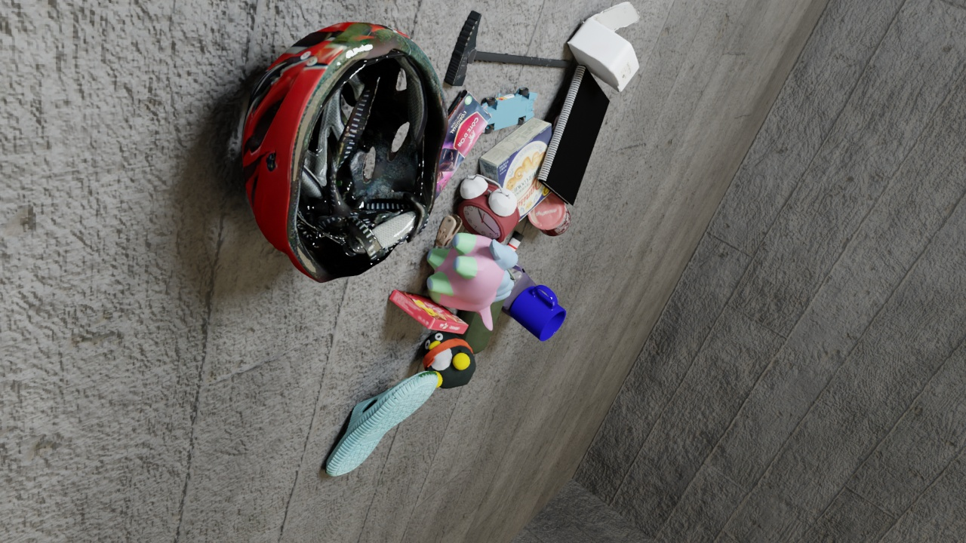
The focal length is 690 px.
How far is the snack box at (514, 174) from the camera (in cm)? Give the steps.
Edges: (490, 180), (551, 124)
Real span ≈ 13.9 cm
Span in pixels = √((551 - 490)² + (180 - 124)²) = 83 px
Depth = focal length · real span / span in pixels = 690 · 13.9 / 83 = 115.6 cm
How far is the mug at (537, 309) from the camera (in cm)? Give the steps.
Edges: (519, 293), (560, 326)
Real span ≈ 10.7 cm
Span in pixels = √((560 - 519)² + (326 - 293)²) = 53 px
Depth = focal length · real span / span in pixels = 690 · 10.7 / 53 = 139.3 cm
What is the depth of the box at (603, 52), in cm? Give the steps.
Edges: (620, 3), (620, 92)
Real span ≈ 14.4 cm
Span in pixels = 92 - 3 = 89 px
Depth = focal length · real span / span in pixels = 690 · 14.4 / 89 = 111.6 cm
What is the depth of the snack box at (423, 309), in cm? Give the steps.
Edges: (390, 293), (464, 333)
Real span ≈ 13.7 cm
Span in pixels = √((464 - 390)² + (333 - 293)²) = 84 px
Depth = focal length · real span / span in pixels = 690 · 13.7 / 84 = 112.5 cm
